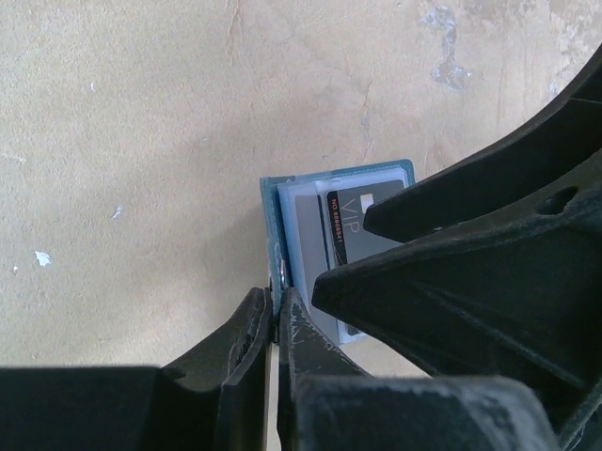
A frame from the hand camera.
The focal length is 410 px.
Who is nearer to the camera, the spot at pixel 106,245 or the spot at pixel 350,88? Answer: That's the spot at pixel 106,245.
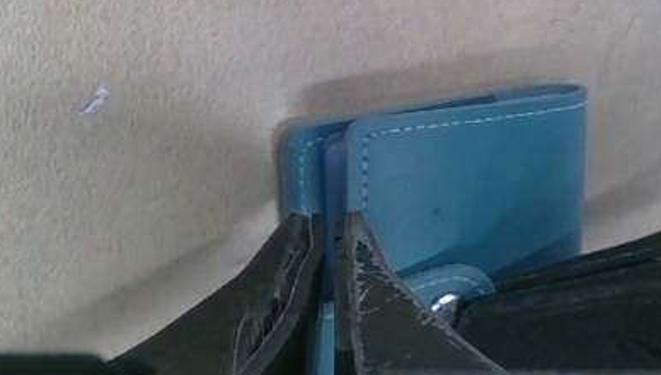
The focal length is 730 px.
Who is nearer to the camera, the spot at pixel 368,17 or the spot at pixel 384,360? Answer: That's the spot at pixel 384,360.
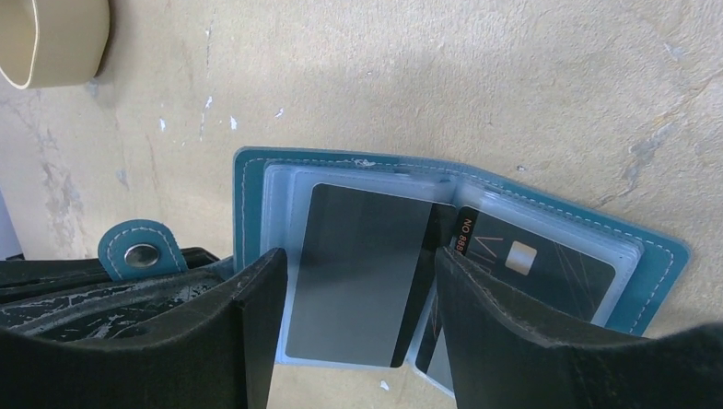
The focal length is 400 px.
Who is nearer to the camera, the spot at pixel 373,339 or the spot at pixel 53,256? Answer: That's the spot at pixel 373,339.
